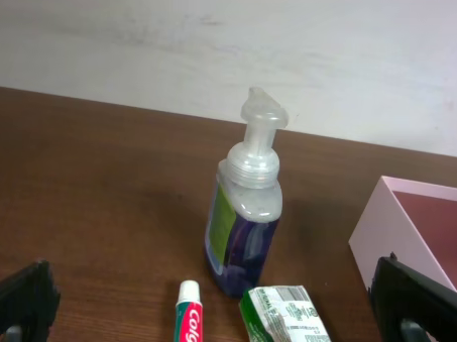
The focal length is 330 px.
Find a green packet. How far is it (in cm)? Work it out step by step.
Position in the image: (281, 318)
Endpoints: (242, 313), (317, 313)
Size in pixels = 317 - 242 = 75 px
Real size ≈ 5.7 cm
Distance = focal length · real size / size in pixels = 330 · 5.7 / 75 = 25.1 cm
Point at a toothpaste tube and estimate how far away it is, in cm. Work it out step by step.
Position in the image: (188, 306)
Endpoints: (176, 311), (202, 311)
Size in pixels = 202 - 176 = 26 px
Real size ≈ 2.0 cm
Distance = focal length · real size / size in pixels = 330 · 2.0 / 26 = 25.4 cm
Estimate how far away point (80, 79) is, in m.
0.606
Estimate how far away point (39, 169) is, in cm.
41.2
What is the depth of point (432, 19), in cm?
52.6
